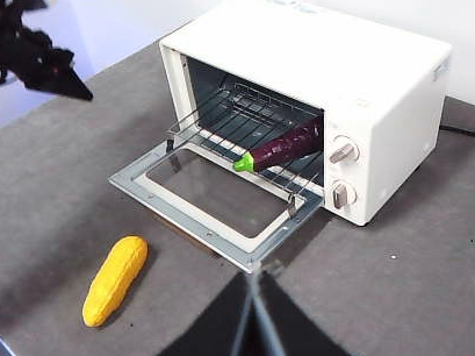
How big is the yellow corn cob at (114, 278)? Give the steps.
Actual size ≈ 13.1 cm
Opposite edges: (87, 325), (138, 237)
Size in pixels = √((138 − 87)² + (325 − 237)²) = 102 px
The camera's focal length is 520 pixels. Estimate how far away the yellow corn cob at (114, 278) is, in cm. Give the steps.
Distance = focal length × actual size ÷ size in pixels = 520 × 13.1 ÷ 102 = 66.8 cm
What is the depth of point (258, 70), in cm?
68.1
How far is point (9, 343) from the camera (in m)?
0.654
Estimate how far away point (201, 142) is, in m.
0.854
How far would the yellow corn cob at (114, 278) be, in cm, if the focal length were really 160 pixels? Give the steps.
Distance = focal length × actual size ÷ size in pixels = 160 × 13.1 ÷ 102 = 20.5 cm
